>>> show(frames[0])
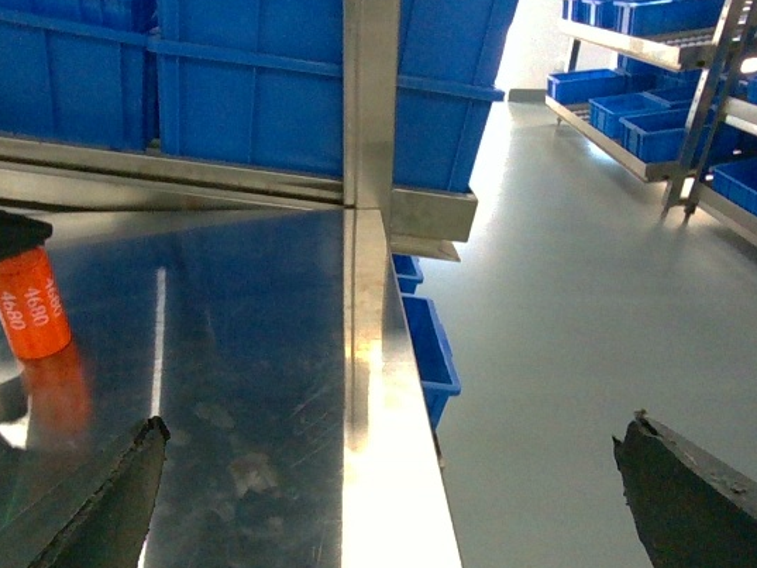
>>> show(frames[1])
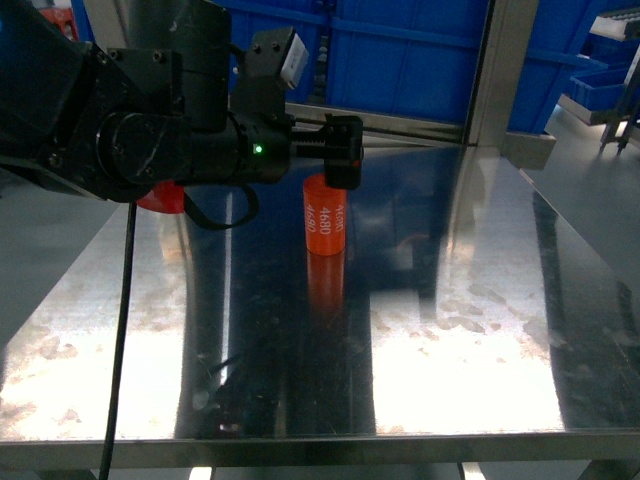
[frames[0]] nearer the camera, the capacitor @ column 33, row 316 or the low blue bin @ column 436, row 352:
capacitor
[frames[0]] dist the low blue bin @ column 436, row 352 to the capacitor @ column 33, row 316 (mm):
892
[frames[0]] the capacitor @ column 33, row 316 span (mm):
89
